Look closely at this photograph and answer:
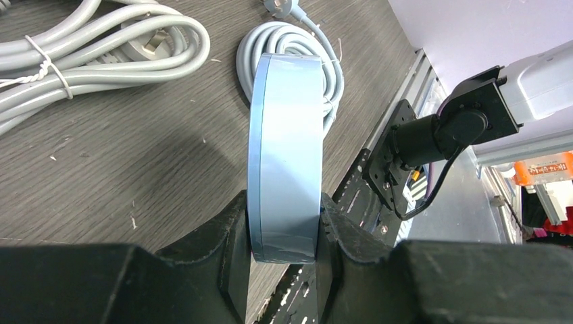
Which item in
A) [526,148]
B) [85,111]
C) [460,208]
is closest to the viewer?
[85,111]

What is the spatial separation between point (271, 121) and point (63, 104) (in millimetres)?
145

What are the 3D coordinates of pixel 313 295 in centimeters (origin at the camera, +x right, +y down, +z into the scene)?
(2.4, 11.9, 26.3)

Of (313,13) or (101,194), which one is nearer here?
(101,194)

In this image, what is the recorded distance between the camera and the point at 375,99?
16.78 inches

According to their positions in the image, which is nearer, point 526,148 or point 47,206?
point 47,206

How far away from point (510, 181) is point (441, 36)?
0.491 meters

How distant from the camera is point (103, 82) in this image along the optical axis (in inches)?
6.36

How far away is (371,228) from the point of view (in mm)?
340

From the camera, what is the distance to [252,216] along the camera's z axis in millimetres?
111

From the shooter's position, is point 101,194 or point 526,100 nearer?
point 101,194

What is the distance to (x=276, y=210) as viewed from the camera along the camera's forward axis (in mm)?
110

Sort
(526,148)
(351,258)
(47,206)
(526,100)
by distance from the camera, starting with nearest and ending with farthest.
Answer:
(351,258) < (47,206) < (526,100) < (526,148)

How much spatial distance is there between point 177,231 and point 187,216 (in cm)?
1.2

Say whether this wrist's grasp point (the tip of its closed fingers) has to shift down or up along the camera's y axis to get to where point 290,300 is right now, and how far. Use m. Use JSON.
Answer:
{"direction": "down", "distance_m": 0.097}

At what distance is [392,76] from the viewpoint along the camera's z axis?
1.590ft

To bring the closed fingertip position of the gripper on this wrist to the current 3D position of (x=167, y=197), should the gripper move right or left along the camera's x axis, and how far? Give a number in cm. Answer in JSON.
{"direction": "left", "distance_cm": 7.9}

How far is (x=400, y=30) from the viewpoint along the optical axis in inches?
22.06

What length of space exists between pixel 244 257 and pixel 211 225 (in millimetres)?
26

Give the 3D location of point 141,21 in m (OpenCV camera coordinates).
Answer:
(-0.087, -0.085, 0.173)

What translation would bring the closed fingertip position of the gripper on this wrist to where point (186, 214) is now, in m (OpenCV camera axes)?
(-0.068, 0.018, 0.056)

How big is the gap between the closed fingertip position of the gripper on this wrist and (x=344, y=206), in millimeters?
188

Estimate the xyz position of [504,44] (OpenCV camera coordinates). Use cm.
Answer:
(41.1, -22.6, 54.3)

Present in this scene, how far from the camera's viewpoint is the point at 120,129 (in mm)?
190

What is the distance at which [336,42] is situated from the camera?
1.289 ft

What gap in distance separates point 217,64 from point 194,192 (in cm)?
11.5

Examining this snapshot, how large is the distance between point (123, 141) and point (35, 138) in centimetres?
4.4
